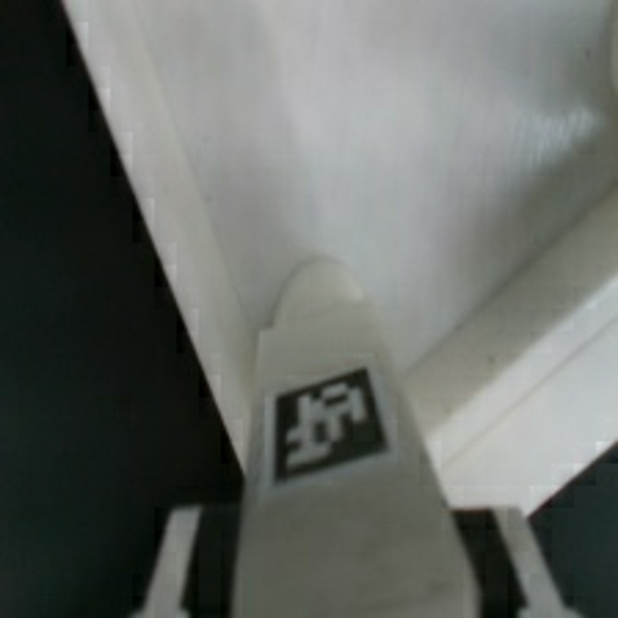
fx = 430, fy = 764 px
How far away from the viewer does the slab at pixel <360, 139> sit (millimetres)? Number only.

133

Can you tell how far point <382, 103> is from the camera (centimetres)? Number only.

13.2

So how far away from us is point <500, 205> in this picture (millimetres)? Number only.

139

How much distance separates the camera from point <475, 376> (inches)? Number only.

4.8

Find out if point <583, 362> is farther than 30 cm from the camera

Nope.

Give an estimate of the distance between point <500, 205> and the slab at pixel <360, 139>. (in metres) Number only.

0.047

